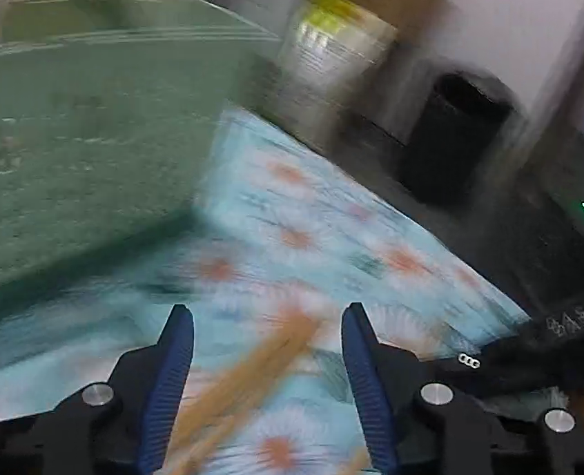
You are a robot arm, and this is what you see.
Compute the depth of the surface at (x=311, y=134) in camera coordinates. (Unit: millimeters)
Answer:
1430 mm
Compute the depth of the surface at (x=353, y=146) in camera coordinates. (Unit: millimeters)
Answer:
1625 mm
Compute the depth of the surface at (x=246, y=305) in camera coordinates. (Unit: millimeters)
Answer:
248 mm
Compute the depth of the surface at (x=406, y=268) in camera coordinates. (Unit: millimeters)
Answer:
328 mm
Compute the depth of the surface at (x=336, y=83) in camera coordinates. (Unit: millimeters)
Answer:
1351 mm
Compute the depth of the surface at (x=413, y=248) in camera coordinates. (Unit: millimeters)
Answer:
351 mm
